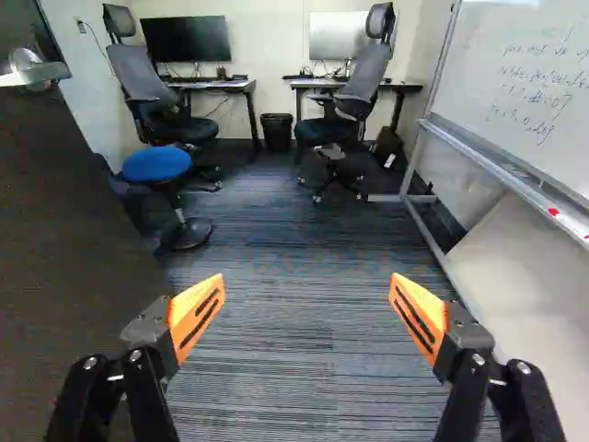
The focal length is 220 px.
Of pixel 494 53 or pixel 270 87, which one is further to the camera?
pixel 270 87

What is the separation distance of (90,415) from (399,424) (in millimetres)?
985

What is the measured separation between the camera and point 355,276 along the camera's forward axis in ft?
4.079

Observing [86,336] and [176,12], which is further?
[176,12]

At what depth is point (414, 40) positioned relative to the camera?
2.190m

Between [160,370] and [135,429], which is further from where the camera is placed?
[160,370]

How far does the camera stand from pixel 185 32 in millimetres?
2033

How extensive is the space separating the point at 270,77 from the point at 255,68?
0.175 metres

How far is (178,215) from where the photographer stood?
1.345m

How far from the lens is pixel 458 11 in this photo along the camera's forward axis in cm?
104.7

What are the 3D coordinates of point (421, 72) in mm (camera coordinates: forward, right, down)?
(2047, 1121, -1493)

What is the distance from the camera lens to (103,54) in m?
1.819

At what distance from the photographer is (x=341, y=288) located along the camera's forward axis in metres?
1.182

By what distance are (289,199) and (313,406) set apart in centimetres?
143.2

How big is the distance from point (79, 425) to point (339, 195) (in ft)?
6.314

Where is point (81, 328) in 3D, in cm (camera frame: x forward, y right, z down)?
(47.7, -49.7, 22.0)

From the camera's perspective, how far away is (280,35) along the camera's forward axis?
2176mm

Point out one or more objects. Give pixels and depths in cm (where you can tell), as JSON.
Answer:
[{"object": "bin", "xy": [277, 132], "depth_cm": 257.4}, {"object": "blue stool", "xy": [155, 166], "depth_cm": 109.2}, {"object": "door", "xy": [63, 239]}]
